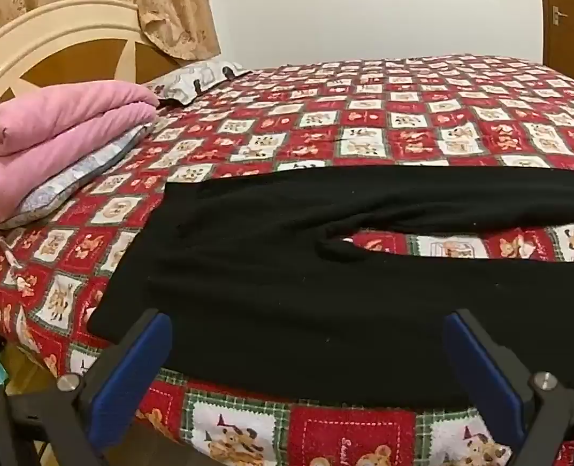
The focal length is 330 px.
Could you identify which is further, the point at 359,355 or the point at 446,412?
the point at 359,355

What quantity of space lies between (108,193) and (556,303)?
2.246ft

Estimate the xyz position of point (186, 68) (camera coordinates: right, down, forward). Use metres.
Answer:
(-0.420, -0.667, 1.175)

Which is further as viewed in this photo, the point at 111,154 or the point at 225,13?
the point at 225,13

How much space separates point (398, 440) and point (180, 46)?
178.6 centimetres

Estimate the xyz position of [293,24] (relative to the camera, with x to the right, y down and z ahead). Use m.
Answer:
(0.029, -1.496, 2.015)

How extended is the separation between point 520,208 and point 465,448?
26.5cm

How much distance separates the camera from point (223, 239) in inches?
14.44

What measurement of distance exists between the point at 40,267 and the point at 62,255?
0.050m

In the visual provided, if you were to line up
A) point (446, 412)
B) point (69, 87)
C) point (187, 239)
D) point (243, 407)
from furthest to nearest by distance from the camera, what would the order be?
point (69, 87), point (187, 239), point (243, 407), point (446, 412)

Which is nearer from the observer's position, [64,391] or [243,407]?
[64,391]

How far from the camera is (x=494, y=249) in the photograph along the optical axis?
29.3cm

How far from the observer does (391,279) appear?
0.285m

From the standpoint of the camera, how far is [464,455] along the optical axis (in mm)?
171

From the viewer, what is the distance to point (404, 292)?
272 mm

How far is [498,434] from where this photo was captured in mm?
61

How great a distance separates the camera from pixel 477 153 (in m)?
0.462

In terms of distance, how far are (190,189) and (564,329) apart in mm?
486

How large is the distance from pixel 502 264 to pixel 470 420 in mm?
153

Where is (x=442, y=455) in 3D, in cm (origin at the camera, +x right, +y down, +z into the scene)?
(10.8, 16.3, 17.6)

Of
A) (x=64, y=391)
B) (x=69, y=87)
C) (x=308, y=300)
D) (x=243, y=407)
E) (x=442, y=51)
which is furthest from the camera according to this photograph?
(x=442, y=51)

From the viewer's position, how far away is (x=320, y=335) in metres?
0.261

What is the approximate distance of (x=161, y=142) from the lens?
29.71 inches
